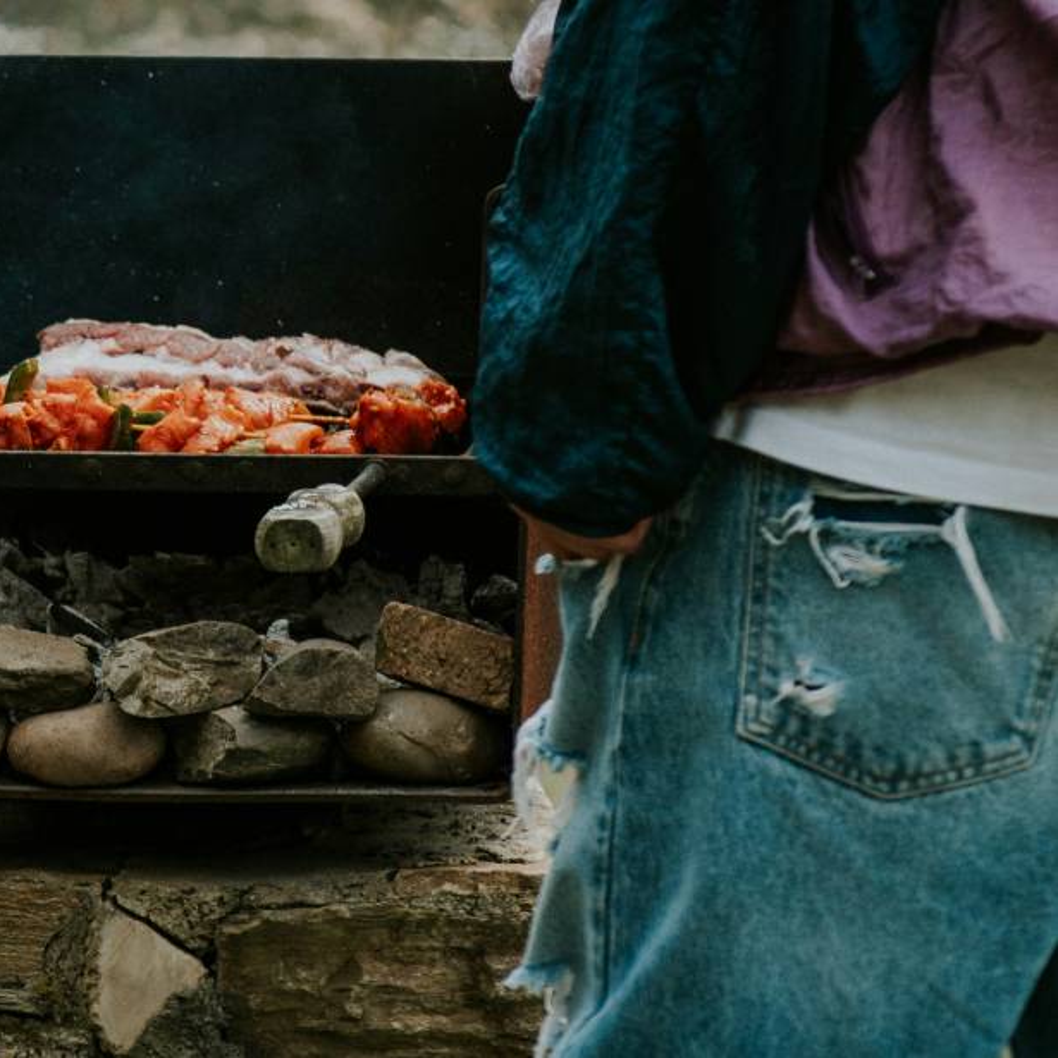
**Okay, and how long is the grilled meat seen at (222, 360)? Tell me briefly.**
0.30 metres, roughly.

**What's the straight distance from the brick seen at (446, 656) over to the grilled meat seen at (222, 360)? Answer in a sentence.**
I'd say 0.32 metres.

